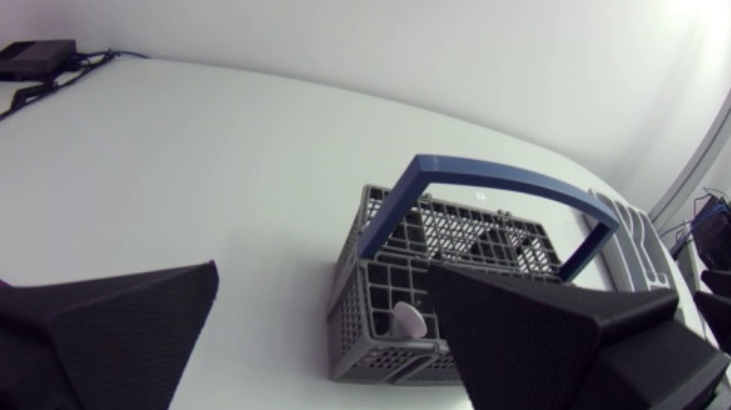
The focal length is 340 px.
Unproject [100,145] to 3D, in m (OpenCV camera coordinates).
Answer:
(-0.385, -0.083, 0.373)

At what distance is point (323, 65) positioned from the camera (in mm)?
657

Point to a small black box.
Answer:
(30,56)

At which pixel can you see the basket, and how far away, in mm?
[415, 274], 247 mm

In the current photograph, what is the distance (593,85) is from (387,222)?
84.4 centimetres

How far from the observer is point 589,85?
2.322 feet

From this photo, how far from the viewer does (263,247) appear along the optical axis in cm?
36.1

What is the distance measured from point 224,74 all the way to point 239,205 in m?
0.365

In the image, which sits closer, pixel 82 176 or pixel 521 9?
pixel 82 176

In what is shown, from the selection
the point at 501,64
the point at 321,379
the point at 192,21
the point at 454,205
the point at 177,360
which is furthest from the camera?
the point at 501,64

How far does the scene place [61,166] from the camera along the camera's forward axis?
0.323 meters

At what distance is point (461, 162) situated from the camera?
196mm

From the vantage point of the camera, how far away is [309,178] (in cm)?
46.2

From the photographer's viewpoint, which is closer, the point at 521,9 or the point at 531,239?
the point at 531,239

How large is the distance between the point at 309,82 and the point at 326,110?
115 millimetres

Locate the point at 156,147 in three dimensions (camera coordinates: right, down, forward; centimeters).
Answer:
(-29.8, -8.1, 41.0)

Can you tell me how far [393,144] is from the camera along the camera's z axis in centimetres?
59.1

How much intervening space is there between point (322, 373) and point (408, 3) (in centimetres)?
63.1

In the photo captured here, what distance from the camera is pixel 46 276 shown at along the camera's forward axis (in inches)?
9.01
